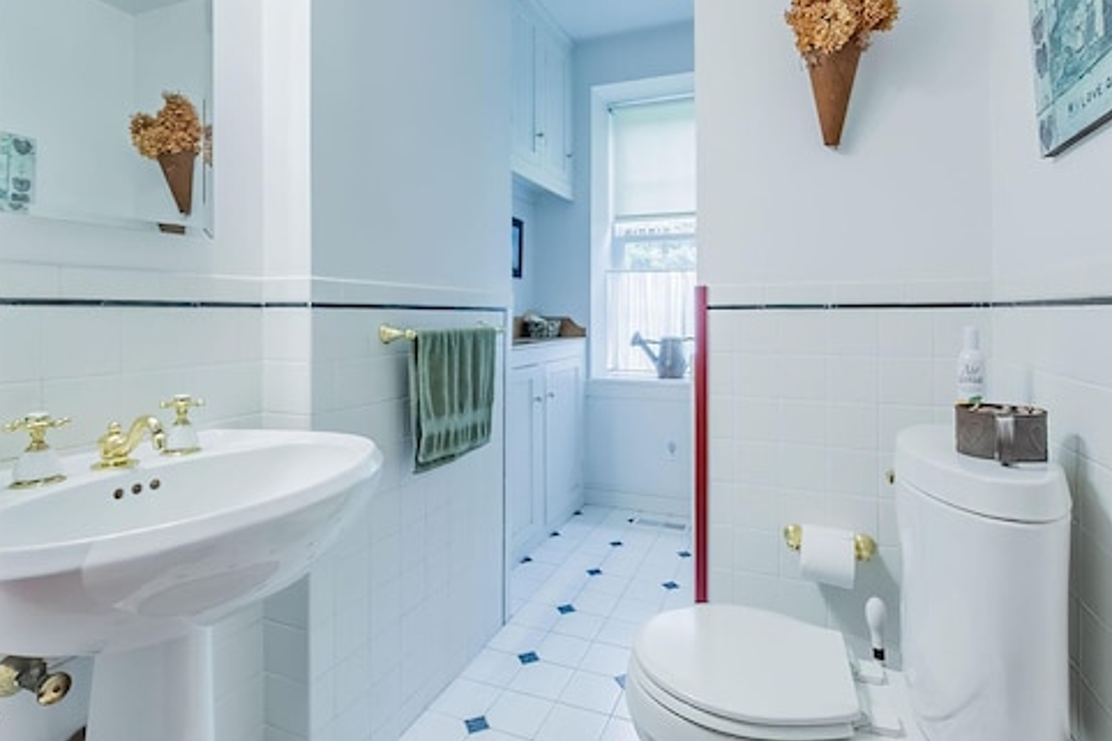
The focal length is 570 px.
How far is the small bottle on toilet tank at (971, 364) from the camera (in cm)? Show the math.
Opposite edges: (971, 325), (971, 402)
Physical span ~ 14.3 cm
Span in pixels = 402 - 325 = 77 px
Depth = focal length * physical span / span in pixels = 570 * 14.3 / 77 = 105.9 cm
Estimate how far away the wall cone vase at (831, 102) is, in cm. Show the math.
Opposite edges: (851, 43), (826, 147)
Physical span ~ 24.5 cm
Span in pixels = sqrt((851 - 826)**2 + (147 - 43)**2) = 107 px
Depth = focal length * physical span / span in pixels = 570 * 24.5 / 107 = 130.5 cm
